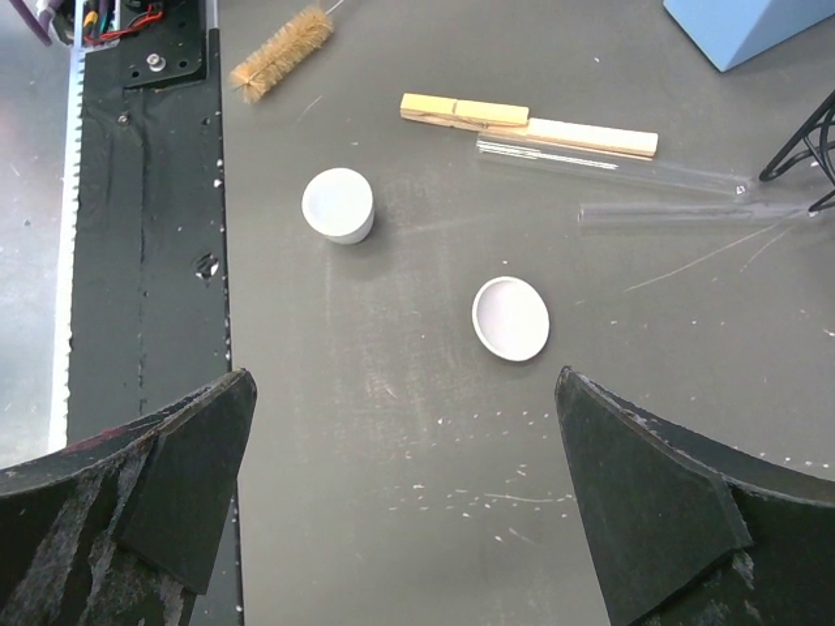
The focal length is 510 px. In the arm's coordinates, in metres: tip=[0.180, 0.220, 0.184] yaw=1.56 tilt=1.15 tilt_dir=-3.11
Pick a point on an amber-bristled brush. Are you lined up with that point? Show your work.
Amber-bristled brush: pixel (303, 35)
Spot straight below the gripper: (435, 427)
Error right in the image: about -0.098 m
Error up in the image: about 0.289 m
Image right, in the arm's axes = (cos(yaw), sin(yaw)) = (cos(1.56), sin(1.56)) = (0.011, 1.000)
Image up, in the arm's axes = (-sin(yaw), cos(yaw)) = (-1.000, 0.011)
Move = error right * image right + error up * image up = -0.098 * (0.011, 1.000) + 0.289 * (-1.000, 0.011) = (-0.290, -0.095) m
Goal = tip + move = (0.180, 0.220) + (-0.290, -0.095) = (-0.110, 0.125) m
Length of the move = sqrt((-0.290)^2 + (-0.095)^2) = 0.305 m
Lined up (within 0.02 m)? 0.305 >= 0.02, so no
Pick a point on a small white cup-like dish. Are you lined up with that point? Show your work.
Small white cup-like dish: pixel (337, 201)
Spot straight below the gripper: (435, 427)
Error right in the image: about -0.062 m
Error up in the image: about 0.140 m
Image right, in the arm's axes = (cos(yaw), sin(yaw)) = (cos(1.56), sin(1.56)) = (0.011, 1.000)
Image up, in the arm's axes = (-sin(yaw), cos(yaw)) = (-1.000, 0.011)
Move = error right * image right + error up * image up = -0.062 * (0.011, 1.000) + 0.140 * (-1.000, 0.011) = (-0.141, -0.060) m
Goal = tip + move = (0.180, 0.220) + (-0.141, -0.060) = (0.039, 0.160) m
Length of the move = sqrt((-0.141)^2 + (-0.060)^2) = 0.153 m
Lined up (within 0.02 m)? 0.153 >= 0.02, so no
